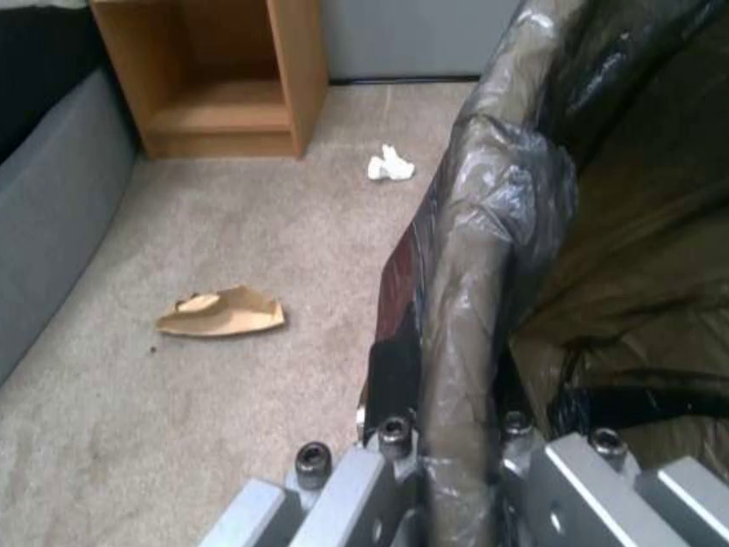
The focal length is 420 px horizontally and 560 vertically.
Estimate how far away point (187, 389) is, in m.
0.701
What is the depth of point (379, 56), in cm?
120.5
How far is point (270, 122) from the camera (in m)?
1.029
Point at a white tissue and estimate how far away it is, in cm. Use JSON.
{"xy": [396, 169], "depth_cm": 97.5}
